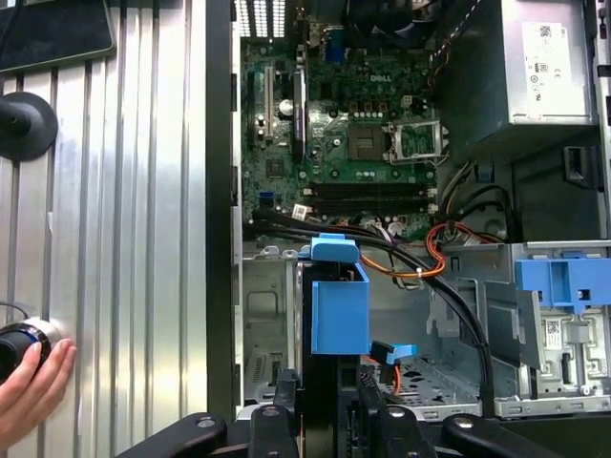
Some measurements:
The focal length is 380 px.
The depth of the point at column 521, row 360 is 12.0 inches.
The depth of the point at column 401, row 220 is 17.7 inches.
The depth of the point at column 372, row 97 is 18.3 inches.
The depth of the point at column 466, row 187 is 18.6 inches.
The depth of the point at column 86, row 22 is 17.8 inches.
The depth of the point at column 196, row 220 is 17.8 inches.
